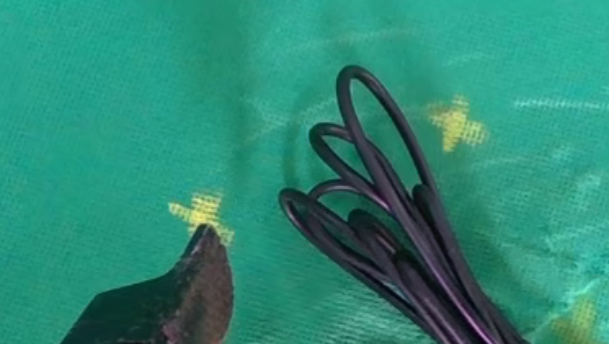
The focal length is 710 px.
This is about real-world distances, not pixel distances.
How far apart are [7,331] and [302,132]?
0.272 ft

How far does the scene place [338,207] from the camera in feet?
0.588

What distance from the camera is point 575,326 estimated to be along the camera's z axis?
17.3 centimetres

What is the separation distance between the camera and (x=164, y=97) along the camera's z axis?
184mm

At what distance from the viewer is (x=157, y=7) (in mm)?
188

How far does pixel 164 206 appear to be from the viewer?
17.9 cm

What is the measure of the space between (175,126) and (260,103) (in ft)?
0.071

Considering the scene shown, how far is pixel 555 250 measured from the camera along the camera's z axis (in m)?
0.177

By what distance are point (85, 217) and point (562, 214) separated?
11.9 centimetres

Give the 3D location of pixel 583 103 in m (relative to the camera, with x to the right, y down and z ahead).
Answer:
(0.076, -0.019, 0.187)

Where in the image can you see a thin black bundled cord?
(415,245)

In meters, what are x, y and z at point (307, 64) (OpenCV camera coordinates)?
(0.001, -0.028, 0.187)

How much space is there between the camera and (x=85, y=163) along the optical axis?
181 mm

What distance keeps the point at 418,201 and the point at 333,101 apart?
0.114 feet

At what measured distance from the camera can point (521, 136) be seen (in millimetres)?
184
